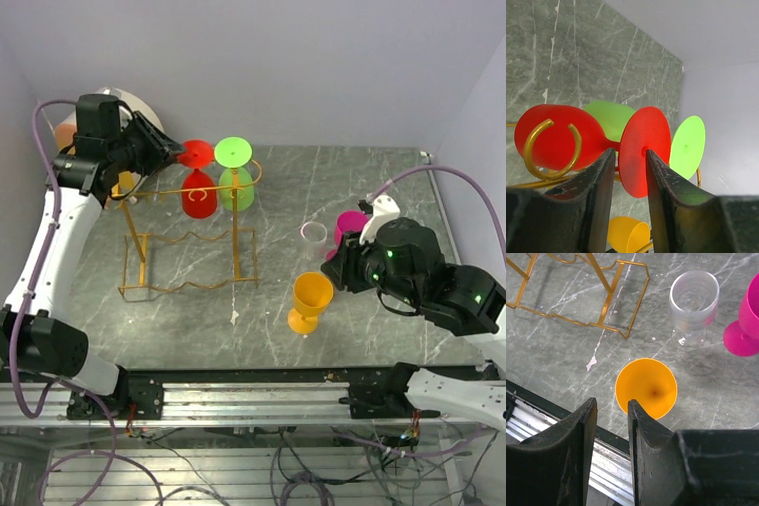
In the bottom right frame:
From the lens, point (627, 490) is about 428 millimeters away.
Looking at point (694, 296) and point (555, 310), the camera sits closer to point (694, 296).
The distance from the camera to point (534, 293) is 534 millimeters.
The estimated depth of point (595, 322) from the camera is 485 millimeters.
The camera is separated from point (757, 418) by 393 millimeters.
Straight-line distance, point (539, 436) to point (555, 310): 503 millimeters.
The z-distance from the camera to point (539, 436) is 79 millimeters.
